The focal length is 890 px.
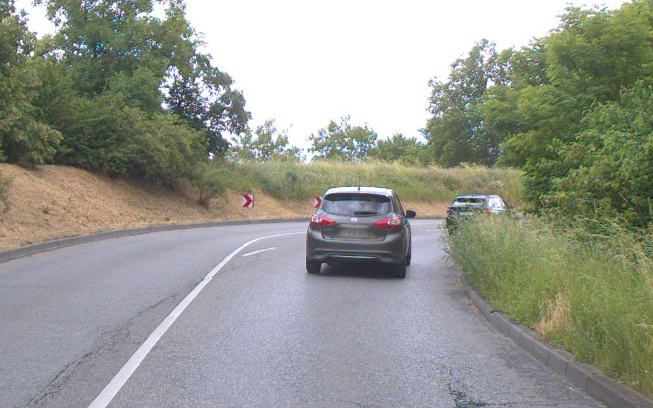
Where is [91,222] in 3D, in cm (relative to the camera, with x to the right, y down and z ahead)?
(-691, 53, 2600)

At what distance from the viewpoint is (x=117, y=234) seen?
23.4 m

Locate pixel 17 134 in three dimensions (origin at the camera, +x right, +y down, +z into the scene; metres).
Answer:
(-9.63, -2.06, 27.46)

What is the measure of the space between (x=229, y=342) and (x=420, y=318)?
2.94 metres

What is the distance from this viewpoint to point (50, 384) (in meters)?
6.59

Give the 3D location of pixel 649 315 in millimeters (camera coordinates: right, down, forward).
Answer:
(2392, 785, 6696)

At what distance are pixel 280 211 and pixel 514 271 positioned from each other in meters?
32.1

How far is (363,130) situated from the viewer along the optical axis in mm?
79828

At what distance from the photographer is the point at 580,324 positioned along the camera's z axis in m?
8.01

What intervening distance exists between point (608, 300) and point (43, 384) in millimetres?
4357

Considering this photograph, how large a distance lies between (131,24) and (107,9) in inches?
45.2

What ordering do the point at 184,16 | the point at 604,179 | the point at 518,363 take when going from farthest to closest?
1. the point at 184,16
2. the point at 604,179
3. the point at 518,363

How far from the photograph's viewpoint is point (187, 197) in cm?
3692

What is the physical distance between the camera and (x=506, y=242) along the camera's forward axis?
1205cm

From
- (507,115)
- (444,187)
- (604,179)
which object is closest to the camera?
(604,179)

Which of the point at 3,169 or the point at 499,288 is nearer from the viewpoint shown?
the point at 499,288

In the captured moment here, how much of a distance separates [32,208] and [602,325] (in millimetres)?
19032

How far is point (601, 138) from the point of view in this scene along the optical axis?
13.9 metres

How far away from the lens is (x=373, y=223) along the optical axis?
15.0m

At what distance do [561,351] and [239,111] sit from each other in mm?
37998

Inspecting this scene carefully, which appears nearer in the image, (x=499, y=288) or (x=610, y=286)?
(x=610, y=286)

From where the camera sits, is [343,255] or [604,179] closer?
[604,179]

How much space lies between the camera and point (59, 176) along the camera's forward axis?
1132 inches
